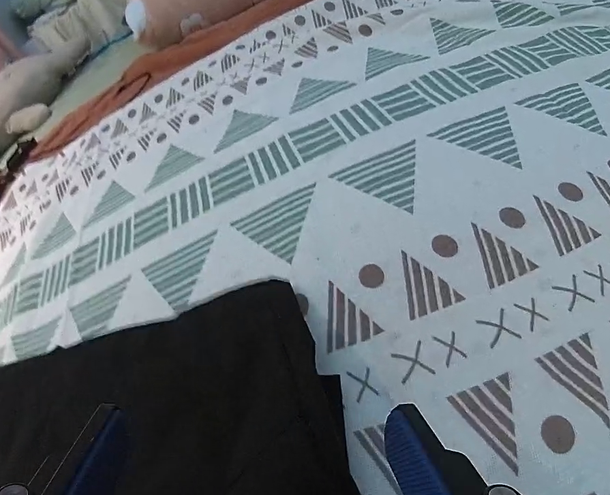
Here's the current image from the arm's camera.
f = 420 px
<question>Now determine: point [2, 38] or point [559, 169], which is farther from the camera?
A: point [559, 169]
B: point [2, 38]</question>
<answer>B</answer>
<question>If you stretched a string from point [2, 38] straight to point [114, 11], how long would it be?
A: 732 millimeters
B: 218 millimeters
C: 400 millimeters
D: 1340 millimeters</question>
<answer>C</answer>
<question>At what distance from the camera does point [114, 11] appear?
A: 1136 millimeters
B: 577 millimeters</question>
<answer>A</answer>
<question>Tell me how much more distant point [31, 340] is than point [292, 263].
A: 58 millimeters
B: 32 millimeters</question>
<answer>A</answer>
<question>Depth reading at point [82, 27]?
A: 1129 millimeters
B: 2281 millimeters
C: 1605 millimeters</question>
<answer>A</answer>
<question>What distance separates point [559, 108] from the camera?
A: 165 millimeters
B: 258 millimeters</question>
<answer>B</answer>
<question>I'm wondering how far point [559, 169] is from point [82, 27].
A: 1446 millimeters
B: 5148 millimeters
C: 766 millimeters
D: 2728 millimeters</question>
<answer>A</answer>
